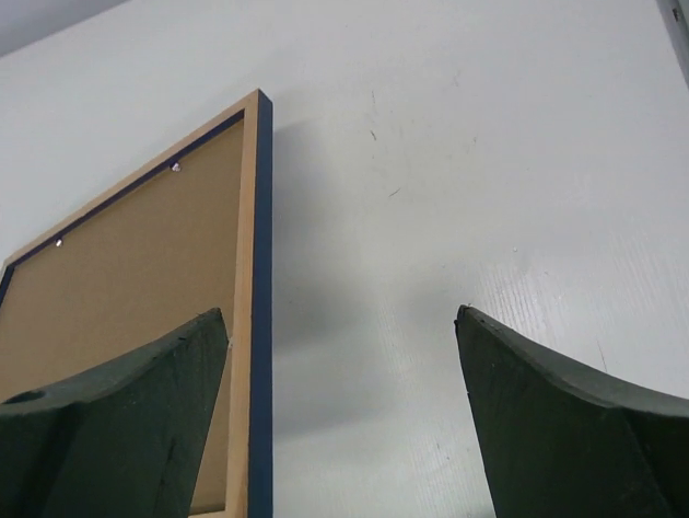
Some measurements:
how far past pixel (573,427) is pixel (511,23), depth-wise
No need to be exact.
0.40 m
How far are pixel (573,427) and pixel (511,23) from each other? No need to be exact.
0.51 m
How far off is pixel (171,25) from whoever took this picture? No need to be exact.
0.56 m
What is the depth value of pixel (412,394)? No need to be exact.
0.43 m
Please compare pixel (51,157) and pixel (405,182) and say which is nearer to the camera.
pixel (405,182)
